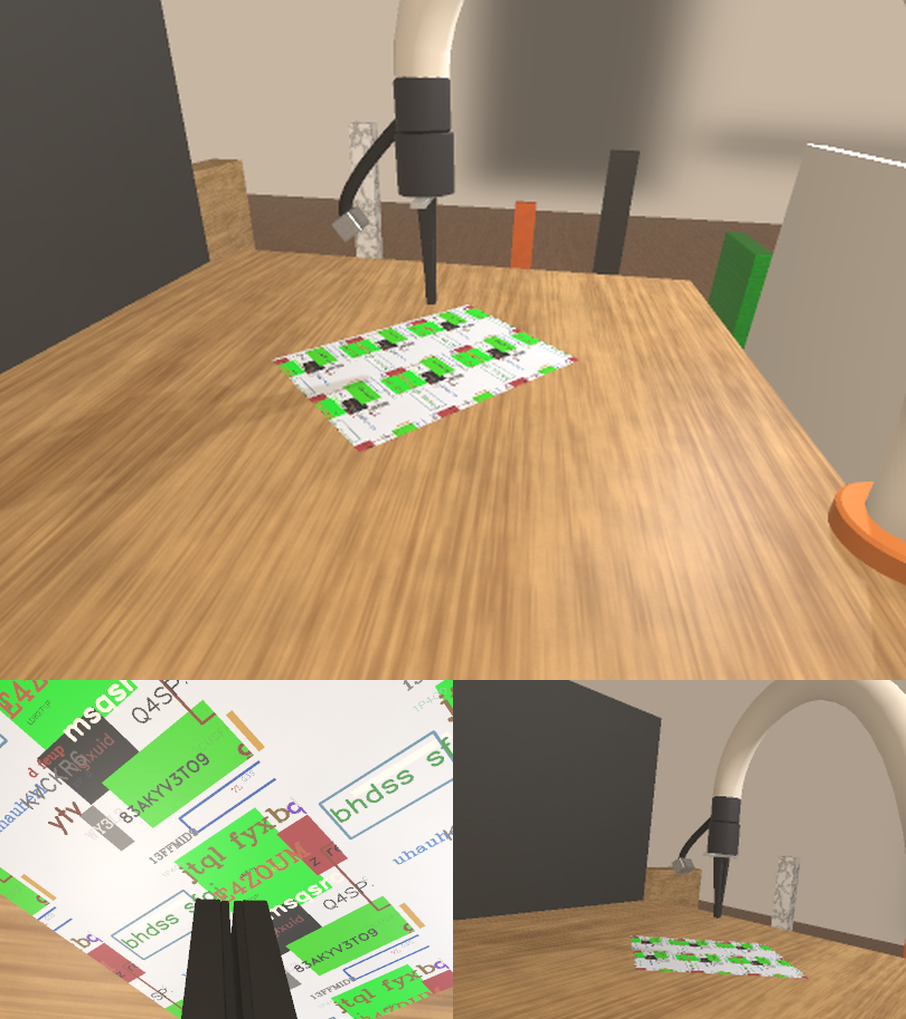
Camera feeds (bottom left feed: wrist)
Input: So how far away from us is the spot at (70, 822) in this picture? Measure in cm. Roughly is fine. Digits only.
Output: 18
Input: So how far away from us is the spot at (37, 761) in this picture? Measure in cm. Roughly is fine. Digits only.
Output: 17
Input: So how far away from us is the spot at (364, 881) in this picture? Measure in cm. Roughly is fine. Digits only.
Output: 20
